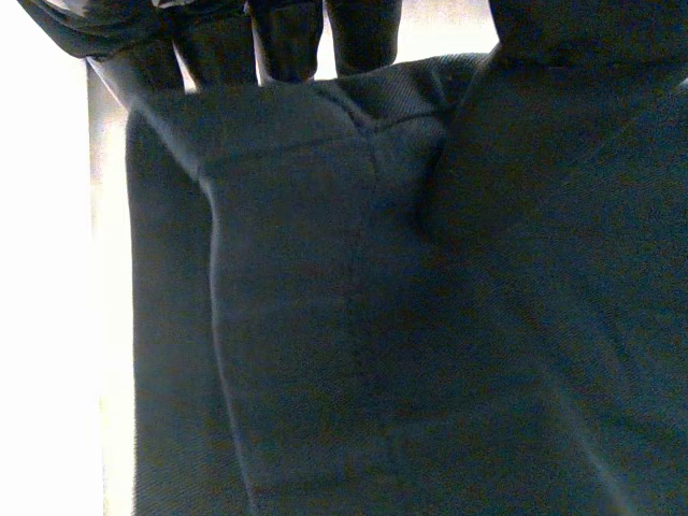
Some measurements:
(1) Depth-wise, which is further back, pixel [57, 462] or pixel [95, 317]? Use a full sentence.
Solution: Of pixel [57, 462] and pixel [95, 317], the one with the larger depth is pixel [95, 317].
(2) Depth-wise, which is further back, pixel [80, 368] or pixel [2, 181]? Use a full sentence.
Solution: Of pixel [80, 368] and pixel [2, 181], the one with the larger depth is pixel [80, 368].
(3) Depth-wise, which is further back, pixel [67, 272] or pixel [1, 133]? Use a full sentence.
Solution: Of pixel [67, 272] and pixel [1, 133], the one with the larger depth is pixel [67, 272].
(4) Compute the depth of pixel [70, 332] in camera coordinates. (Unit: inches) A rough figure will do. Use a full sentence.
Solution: The camera sees pixel [70, 332] at a depth of 27 inches.
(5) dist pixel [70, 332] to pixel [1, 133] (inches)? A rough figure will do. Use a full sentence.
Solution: A straight line from pixel [70, 332] to pixel [1, 133] would be 13 inches long.
